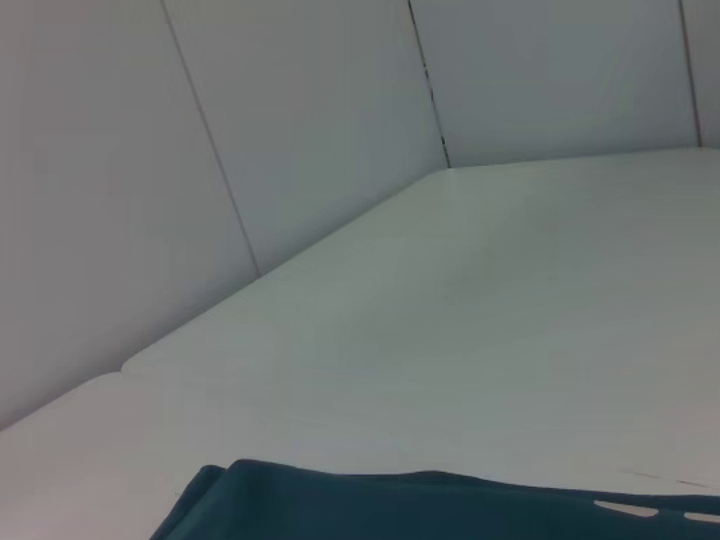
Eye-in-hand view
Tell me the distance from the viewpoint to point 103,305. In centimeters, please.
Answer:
85.8 cm
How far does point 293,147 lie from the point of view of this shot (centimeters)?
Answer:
102.3 cm
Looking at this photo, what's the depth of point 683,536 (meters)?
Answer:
0.390 m
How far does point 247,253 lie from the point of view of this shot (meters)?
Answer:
0.989 m
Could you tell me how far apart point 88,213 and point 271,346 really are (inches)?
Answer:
9.6 in
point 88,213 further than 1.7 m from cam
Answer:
no
